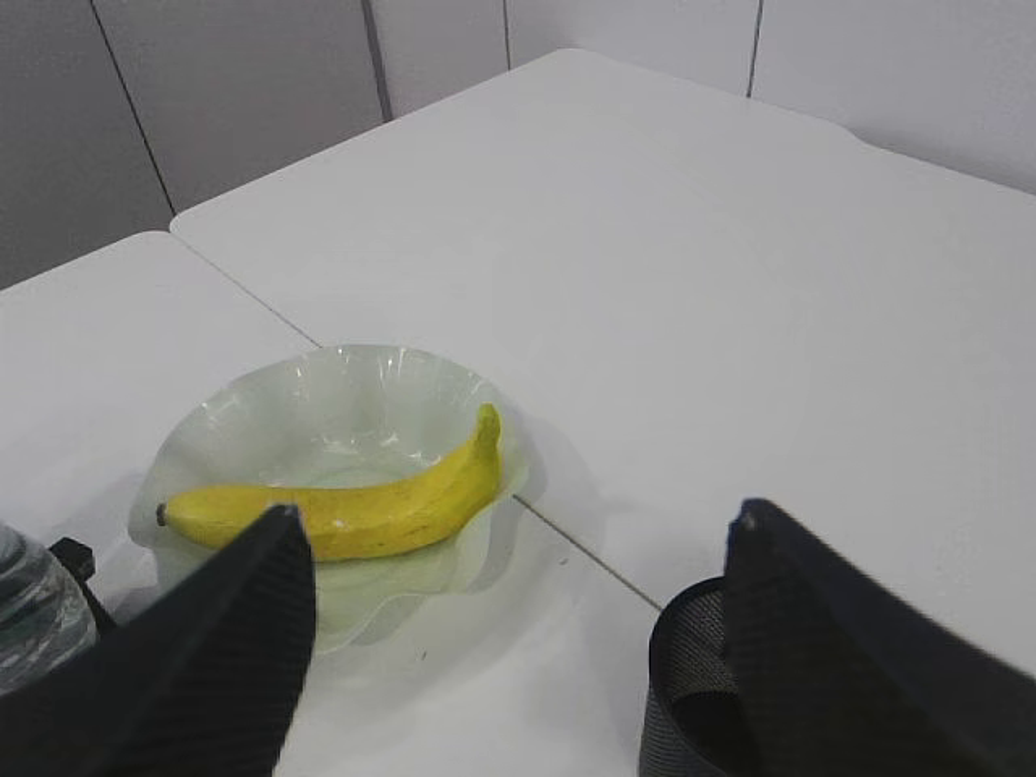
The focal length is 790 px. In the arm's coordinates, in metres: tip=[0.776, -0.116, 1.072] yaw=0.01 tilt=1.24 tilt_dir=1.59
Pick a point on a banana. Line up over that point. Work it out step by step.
Banana: pixel (400, 517)
Going straight down, the gripper lands: below the image
Error right in the image ≈ -0.066 m
Error up in the image ≈ 0.196 m
Image right, in the arm's axes = (cos(yaw), sin(yaw)) = (cos(0.01), sin(0.01)) = (1.000, 0.010)
Image up, in the arm's axes = (-sin(yaw), cos(yaw)) = (-0.010, 1.000)
Move = error right · image right + error up · image up = -0.066 · (1.000, 0.010) + 0.196 · (-0.010, 1.000) = (-0.068, 0.195) m
New position = tip + move = (0.776, -0.116) + (-0.068, 0.195) = (0.708, 0.079) m
Length of the move = √((-0.068)² + 0.195²) = 0.207 m
Lined up before moving (within 0.02 m)? 0.207 ≥ 0.02, so no
